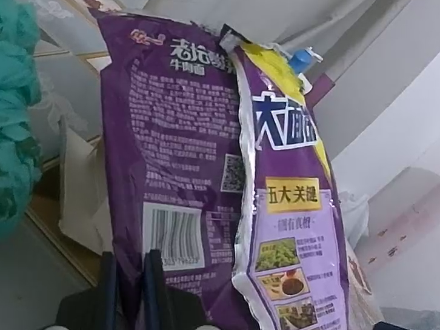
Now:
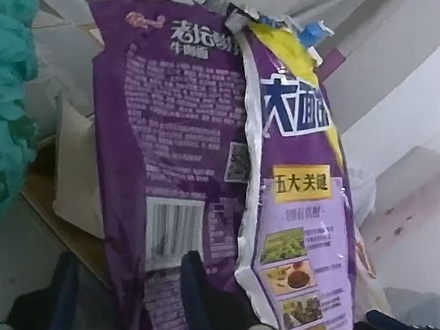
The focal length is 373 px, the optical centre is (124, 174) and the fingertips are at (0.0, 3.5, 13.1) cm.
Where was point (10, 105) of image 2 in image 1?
[16, 127]
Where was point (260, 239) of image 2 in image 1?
[255, 247]
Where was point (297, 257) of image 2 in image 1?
[290, 265]
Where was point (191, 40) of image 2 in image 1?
[189, 57]
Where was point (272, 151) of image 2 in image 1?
[264, 163]
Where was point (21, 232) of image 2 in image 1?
[27, 250]
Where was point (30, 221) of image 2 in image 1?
[35, 240]
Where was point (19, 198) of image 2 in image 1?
[25, 217]
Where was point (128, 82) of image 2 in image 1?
[132, 94]
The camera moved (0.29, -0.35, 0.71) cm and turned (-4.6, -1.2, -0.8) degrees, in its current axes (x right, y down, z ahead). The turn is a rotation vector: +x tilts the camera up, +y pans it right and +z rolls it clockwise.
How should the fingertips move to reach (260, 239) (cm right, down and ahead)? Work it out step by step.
In image 1: (255, 247)
Lens distortion: too large to triangulate
Depth ≈ 14.2 cm
Right of the camera ≈ 5.5 cm
Down from the camera ≈ 2.6 cm
From the fingertips = (right, down, depth) - fingertips = (5.5, 2.6, 14.2) - (0.0, 3.5, 13.1) = (5.5, -0.9, 1.1) cm
Between the fingers? no
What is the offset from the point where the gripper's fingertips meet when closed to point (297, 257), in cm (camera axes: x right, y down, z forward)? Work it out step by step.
In image 1: (290, 265)
Lens distortion: too large to triangulate
Depth ≈ 14.8 cm
Right of the camera ≈ 7.6 cm
Down from the camera ≈ 3.6 cm
From the fingertips = (right, down, depth) - fingertips = (7.6, 3.6, 14.8) - (0.0, 3.5, 13.1) = (7.6, 0.1, 1.7) cm
Between the fingers? no
